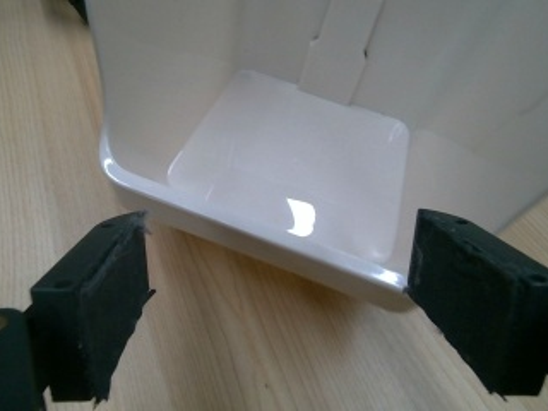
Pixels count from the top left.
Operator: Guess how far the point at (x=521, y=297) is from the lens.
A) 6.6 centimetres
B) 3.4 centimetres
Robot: A)
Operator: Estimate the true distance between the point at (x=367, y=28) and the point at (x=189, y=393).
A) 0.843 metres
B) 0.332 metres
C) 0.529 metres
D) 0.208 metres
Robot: D)
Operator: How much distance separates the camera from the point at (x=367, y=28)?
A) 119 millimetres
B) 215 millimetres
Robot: B)
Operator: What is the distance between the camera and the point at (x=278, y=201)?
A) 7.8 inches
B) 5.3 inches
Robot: A)
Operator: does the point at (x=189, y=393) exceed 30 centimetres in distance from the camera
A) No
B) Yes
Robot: A)
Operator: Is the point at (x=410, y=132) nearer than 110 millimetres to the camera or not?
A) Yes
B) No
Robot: B)
